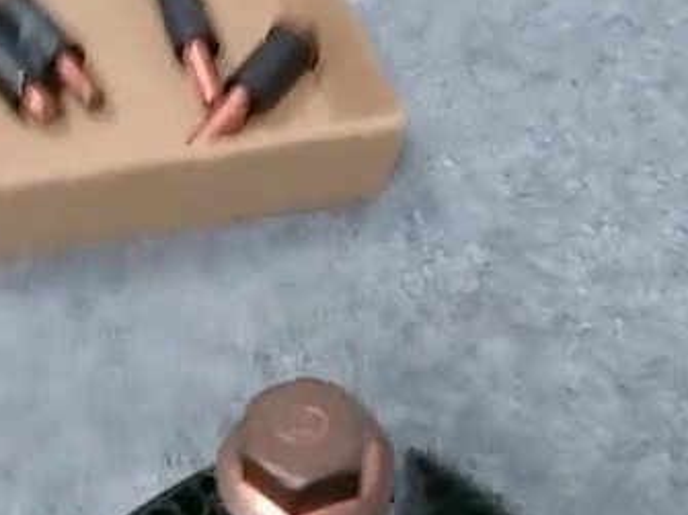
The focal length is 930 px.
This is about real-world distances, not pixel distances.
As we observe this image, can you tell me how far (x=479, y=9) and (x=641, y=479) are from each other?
0.685ft

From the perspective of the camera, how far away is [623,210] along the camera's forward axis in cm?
36.2

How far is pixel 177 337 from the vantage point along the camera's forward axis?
29.3 centimetres

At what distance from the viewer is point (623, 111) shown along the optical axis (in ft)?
1.271

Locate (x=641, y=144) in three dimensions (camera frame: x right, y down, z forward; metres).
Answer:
(0.118, -0.044, 0.380)

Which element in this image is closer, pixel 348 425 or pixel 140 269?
pixel 348 425

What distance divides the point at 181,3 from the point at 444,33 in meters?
0.115

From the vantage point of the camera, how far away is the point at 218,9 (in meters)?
0.360

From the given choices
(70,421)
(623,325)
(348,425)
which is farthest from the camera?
(623,325)

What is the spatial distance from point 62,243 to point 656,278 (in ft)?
0.693

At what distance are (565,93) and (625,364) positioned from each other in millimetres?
120

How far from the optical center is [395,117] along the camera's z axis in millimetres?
298

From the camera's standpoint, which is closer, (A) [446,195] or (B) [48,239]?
(B) [48,239]

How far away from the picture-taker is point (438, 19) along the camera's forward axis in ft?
1.308

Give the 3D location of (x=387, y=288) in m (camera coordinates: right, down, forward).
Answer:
(0.015, 0.011, 0.322)

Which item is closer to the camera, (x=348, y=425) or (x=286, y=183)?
(x=348, y=425)

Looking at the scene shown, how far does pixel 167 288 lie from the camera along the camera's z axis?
30.0 centimetres

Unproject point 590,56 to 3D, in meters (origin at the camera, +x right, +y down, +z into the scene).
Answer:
(0.102, -0.083, 0.402)

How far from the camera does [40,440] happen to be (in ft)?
0.875

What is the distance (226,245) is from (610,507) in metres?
0.150

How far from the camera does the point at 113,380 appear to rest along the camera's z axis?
0.922 feet

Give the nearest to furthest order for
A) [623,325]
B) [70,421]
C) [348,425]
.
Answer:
[348,425] → [70,421] → [623,325]
